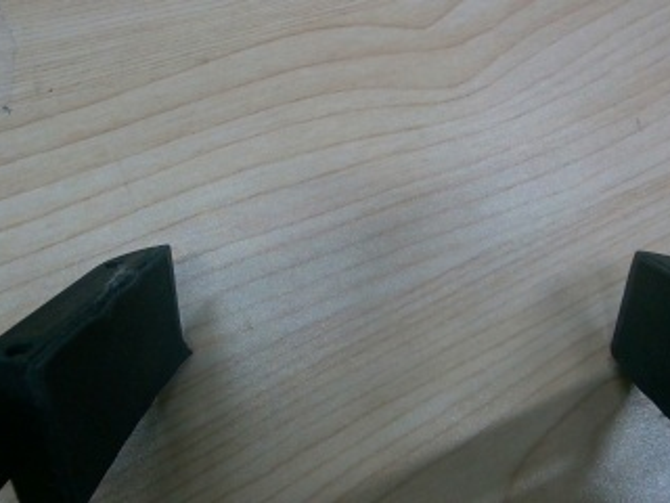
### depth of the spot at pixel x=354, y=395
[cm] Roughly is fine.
9

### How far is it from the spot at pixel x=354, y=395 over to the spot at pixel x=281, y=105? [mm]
79

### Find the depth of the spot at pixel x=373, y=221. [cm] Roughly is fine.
11

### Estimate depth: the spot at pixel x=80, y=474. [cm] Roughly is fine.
6

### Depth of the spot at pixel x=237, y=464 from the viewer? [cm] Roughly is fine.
9

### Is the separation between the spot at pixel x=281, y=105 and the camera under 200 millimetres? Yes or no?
Yes.

